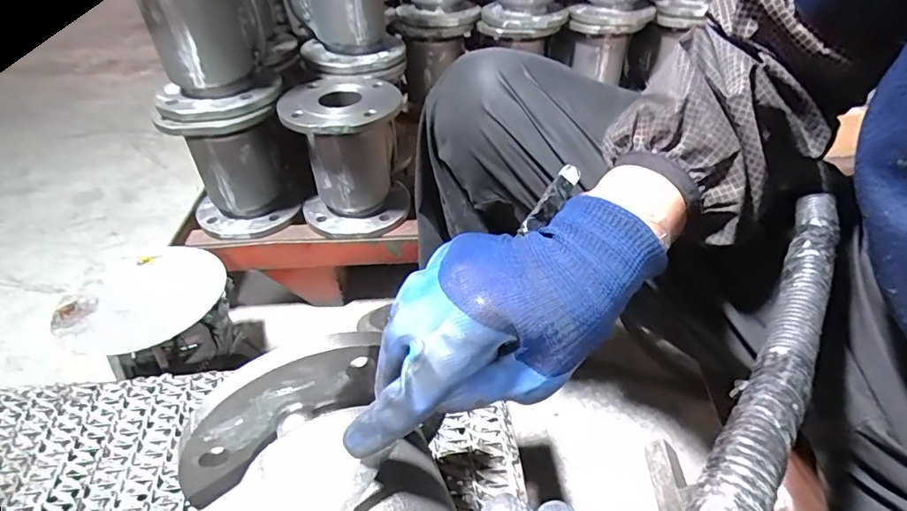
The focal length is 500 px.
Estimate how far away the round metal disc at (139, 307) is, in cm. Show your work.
Endpoints: (59, 341), (221, 261)
Actual size ≈ 19.9 cm
Size in pixels = √((221 − 59)² + (341 − 261)²) = 181 px
Distance from the camera = focal length × actual size / size in pixels = 500 × 19.9 / 181 = 55.0 cm
